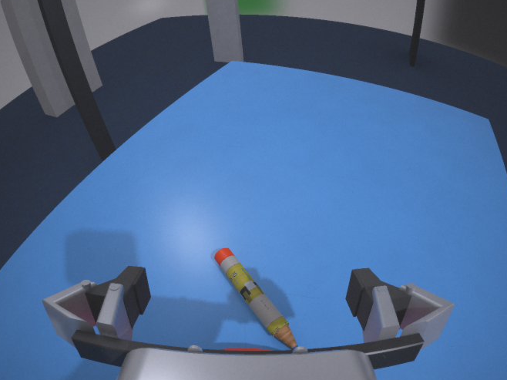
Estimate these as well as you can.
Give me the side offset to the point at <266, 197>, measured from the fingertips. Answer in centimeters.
From here, 2.1 centimeters to the right.

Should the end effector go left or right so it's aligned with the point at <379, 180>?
I'd say right.

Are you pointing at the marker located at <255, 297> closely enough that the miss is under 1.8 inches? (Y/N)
N

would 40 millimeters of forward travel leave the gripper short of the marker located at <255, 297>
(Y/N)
Y

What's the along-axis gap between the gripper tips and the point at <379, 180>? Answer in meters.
0.219 meters.

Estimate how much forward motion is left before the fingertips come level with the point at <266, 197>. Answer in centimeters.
Around 20.9 centimeters to go.

